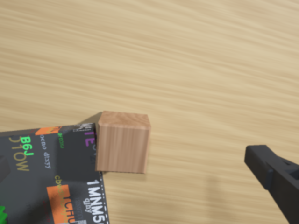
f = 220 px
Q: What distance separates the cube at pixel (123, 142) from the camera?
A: Close to 5.1 in.
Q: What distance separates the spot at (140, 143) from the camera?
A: Close to 5.2 in.
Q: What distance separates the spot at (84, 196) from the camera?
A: Close to 6.3 in.
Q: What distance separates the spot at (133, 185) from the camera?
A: Close to 6.8 in.
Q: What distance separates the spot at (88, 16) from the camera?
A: Close to 5.5 in.
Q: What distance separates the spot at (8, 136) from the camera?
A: Close to 5.7 in.
